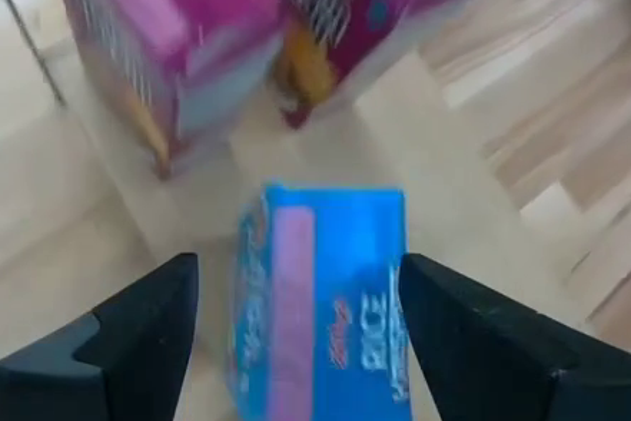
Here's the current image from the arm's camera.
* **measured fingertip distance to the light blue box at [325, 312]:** 0.5in.
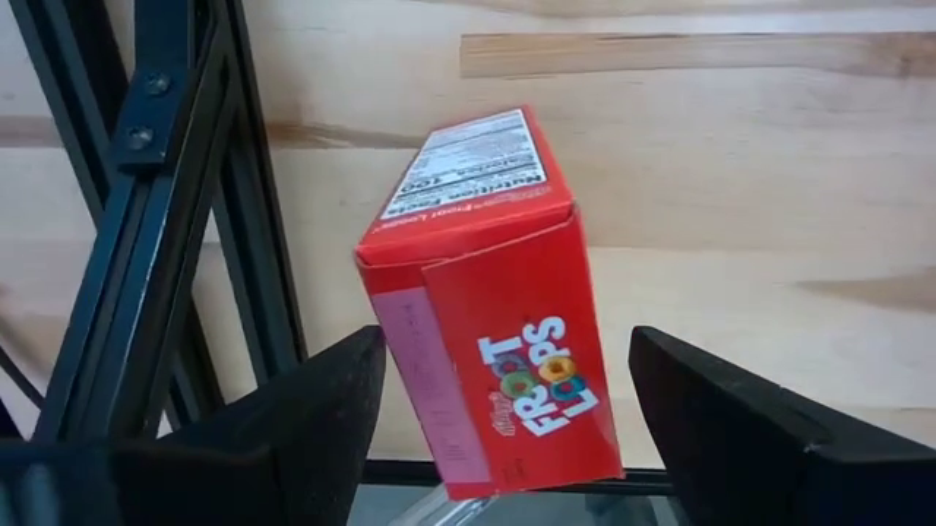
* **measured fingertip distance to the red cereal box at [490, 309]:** 0.8in.
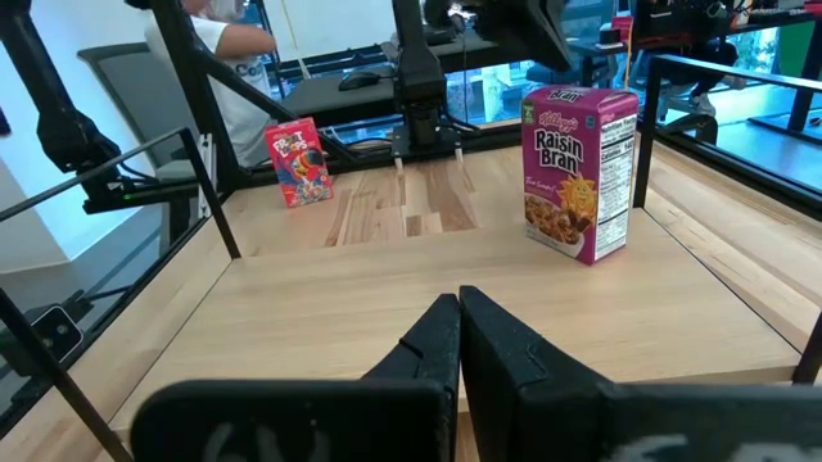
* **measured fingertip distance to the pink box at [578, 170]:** 9.2in.
